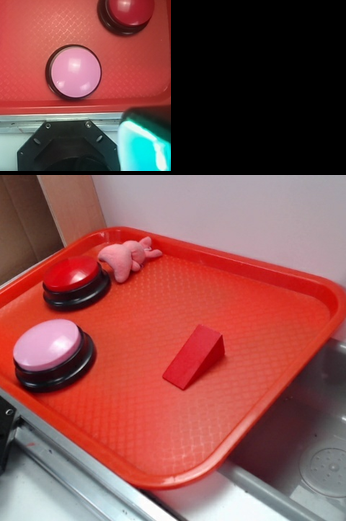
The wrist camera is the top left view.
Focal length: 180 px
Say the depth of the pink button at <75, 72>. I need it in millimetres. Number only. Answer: 254
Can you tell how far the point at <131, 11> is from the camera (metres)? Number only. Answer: 0.265
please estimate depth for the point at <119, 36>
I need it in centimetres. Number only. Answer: 29.6
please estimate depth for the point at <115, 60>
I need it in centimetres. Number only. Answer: 29.7
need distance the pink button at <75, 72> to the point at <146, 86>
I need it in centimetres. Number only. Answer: 12.5
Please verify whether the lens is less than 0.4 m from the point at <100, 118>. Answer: yes
